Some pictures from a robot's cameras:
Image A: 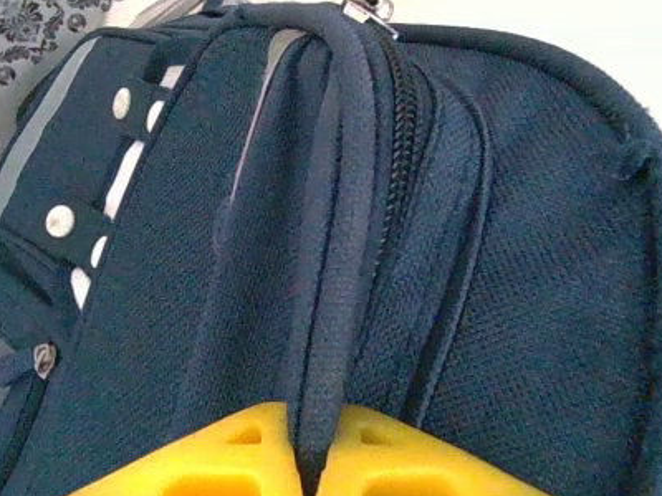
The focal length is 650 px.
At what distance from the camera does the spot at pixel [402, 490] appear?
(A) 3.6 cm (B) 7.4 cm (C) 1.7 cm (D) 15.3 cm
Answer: B
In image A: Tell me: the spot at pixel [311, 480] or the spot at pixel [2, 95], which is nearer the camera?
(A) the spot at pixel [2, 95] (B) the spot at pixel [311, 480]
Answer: B
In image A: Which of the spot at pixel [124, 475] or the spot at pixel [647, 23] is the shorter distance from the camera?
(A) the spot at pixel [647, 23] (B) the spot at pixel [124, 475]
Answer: B
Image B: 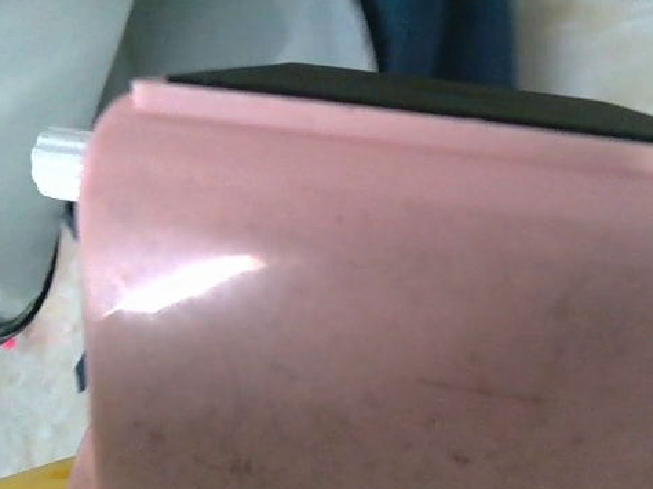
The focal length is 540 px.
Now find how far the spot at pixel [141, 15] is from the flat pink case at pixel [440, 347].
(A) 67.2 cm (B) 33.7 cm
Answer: B
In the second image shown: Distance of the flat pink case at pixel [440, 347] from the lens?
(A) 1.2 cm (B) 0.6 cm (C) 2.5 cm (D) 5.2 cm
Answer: D
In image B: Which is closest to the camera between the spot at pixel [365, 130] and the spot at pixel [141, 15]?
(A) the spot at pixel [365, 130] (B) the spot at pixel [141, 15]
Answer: A
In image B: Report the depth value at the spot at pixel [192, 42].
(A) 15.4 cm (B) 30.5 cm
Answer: B
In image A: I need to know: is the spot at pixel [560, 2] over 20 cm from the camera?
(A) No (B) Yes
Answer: B
